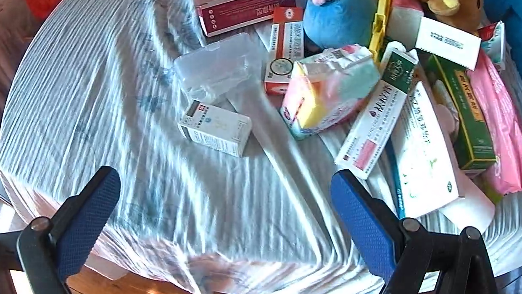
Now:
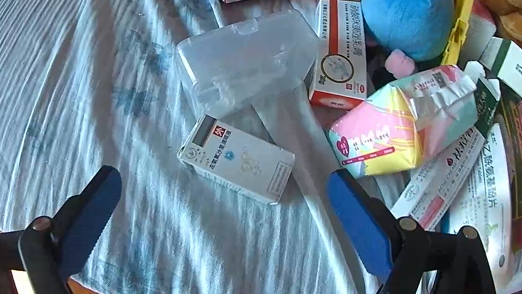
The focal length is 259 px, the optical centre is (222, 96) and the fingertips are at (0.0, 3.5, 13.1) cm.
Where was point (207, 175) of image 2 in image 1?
[197, 136]
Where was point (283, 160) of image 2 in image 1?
[241, 120]
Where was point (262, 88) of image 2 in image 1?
[233, 87]
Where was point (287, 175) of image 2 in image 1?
[245, 130]
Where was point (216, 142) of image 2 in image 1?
[200, 114]
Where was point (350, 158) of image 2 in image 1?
[291, 120]
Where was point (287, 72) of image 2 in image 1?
[250, 77]
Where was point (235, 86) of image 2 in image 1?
[215, 86]
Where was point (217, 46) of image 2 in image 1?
[199, 60]
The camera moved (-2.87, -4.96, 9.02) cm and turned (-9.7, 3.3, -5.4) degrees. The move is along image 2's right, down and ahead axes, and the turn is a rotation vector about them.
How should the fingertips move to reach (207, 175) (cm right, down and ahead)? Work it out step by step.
Match in image 1: (197, 136)
Lens distortion: small
Without the rotation = (197, 136) rotated by (9.7, -3.3, 5.4) degrees = (181, 89)
Parallax in y = 89 − 175 = -86 px
Pixels from centre = 89 − 96 = -7 px
Depth = (focal length × move down − pixels from centre × move ahead) / parallax = (259 × (-4.96) − (-7) × 9.02) / (-86) = (-1284.64 − (-63.14)) / (-86) = -1221.5 / (-86) = 14.2 cm
Right of the camera ≈ -0.8 cm
Down from the camera ≈ 4.5 cm
Offset = (right, down, depth) − fingertips = (-0.8, 4.5, 14.2) − (0.0, 3.5, 13.1) = (-0.8, 1.0, 1.1) cm
If I closed now, would that point be between the fingertips? maybe
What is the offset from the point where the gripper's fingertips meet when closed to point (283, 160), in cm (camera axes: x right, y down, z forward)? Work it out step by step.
Match in image 1: (241, 120)
Lens distortion: small
Without the rotation = (241, 120) rotated by (9.7, -3.3, 5.4) degrees = (226, 77)
Parallax in y = 77 − 160 = -83 px
Pixels from centre = 77 − 96 = -19 px
Depth = (focal length × move down − pixels from centre × move ahead) / parallax = (259 × (-4.96) − (-19) × 9.02) / (-83) = (-1284.64 − (-171.38)) / (-83) = -1113.26 / (-83) = 13.4 cm
Right of the camera ≈ 3.3 cm
Down from the camera ≈ 3.5 cm
Offset = (right, down, depth) − fingertips = (3.3, 3.5, 13.4) − (0.0, 3.5, 13.1) = (3.3, 0.0, 0.3) cm
If I closed now, would that point be between the fingertips? maybe
